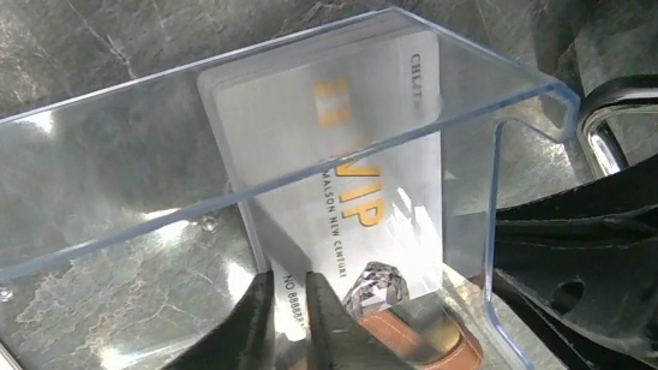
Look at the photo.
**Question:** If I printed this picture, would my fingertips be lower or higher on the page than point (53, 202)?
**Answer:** Lower.

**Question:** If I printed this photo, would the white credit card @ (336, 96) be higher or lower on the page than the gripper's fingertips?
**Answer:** Higher.

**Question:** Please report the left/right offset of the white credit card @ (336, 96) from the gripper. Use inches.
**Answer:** 0.5in to the right.

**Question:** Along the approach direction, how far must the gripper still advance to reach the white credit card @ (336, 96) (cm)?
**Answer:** ~2.1cm.

